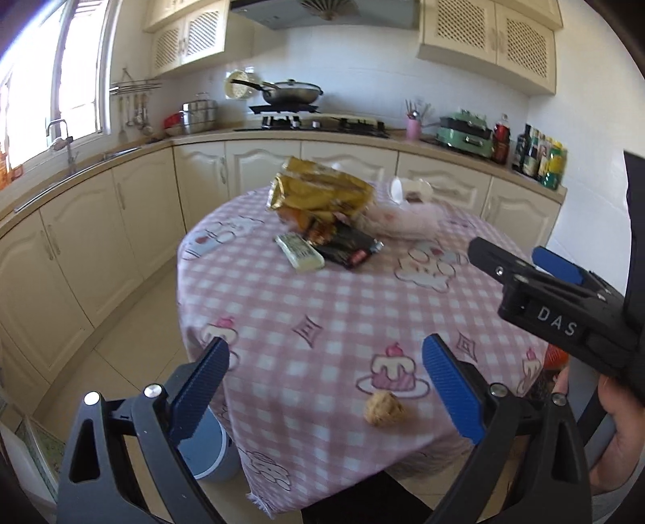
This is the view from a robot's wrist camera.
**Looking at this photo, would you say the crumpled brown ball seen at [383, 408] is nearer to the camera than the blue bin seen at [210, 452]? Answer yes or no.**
Yes.

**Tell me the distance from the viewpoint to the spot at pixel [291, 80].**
About 103.7 cm.

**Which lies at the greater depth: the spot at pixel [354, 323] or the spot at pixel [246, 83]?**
The spot at pixel [246, 83].

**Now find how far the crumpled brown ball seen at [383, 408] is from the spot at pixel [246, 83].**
About 133.3 cm.

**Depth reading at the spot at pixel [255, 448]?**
About 18.5 cm.

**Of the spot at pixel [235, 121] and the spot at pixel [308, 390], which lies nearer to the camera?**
The spot at pixel [308, 390].

